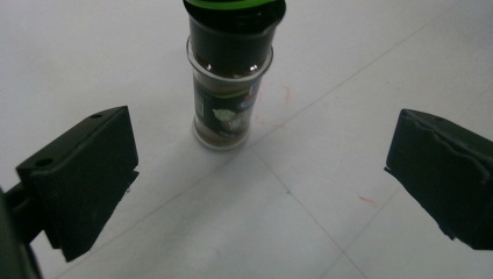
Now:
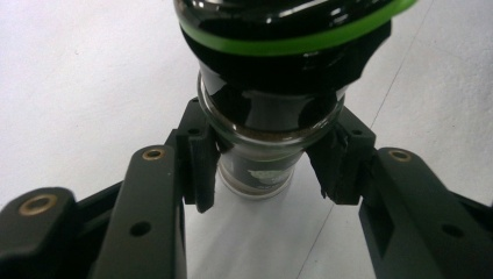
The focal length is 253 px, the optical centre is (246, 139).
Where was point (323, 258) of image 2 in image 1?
[361, 79]
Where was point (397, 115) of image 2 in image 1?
[416, 43]
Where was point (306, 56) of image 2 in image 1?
on the gripper
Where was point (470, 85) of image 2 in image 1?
[465, 45]
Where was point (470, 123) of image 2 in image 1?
[458, 60]
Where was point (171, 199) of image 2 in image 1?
on the gripper
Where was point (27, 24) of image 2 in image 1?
out of view
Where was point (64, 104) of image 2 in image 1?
out of view
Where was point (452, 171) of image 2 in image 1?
[441, 73]
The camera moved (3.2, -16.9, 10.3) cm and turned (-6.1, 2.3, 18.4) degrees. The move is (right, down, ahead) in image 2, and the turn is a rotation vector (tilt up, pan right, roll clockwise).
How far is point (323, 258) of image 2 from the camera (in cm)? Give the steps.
Match in image 1: (361, 79)
Lens distortion: small
Without the rotation = (361, 79) rotated by (6.1, -2.3, -18.4) degrees = (324, 18)
Disparity in y = 18 - 258 = -240 px
Pixels from centre = 18 - 139 = -121 px
Depth = (focal length · move down - pixels from centre · move ahead) / disparity = (253 · (-16.9) - (-121) · 10.3) / (-240) = (-4275.7 - (-1246.3)) / (-240) = -3029.4 / (-240) = 12.6 cm
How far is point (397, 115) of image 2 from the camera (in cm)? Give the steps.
Match in image 1: (416, 43)
Lens distortion: small
Without the rotation = (416, 43) rotated by (6.1, -2.3, -18.4) degrees = (367, -36)
Disparity in y = -36 - 115 = -151 px
Pixels from centre = -36 - 139 = -175 px
Depth = (focal length · move down - pixels from centre · move ahead) / disparity = (253 · (-16.9) - (-175) · 10.3) / (-151) = (-4275.7 - (-1802.5)) / (-151) = -2473.2 / (-151) = 16.4 cm
